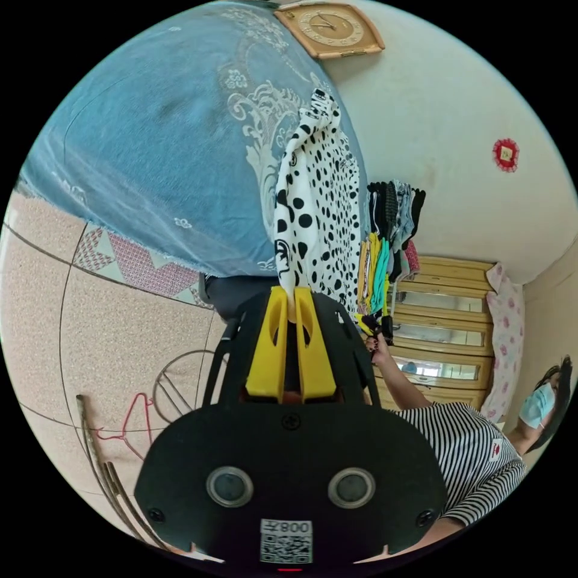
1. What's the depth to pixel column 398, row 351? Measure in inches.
Approximately 74.4 in.
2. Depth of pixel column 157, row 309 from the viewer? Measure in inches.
Approximately 24.5 in.
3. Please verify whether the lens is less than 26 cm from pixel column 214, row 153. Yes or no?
Yes.
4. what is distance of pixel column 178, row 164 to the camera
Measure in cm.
Approximately 12.2 cm.
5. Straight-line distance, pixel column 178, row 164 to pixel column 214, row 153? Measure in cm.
Approximately 4.6 cm.
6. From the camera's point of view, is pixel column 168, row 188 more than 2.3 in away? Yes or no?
Yes.
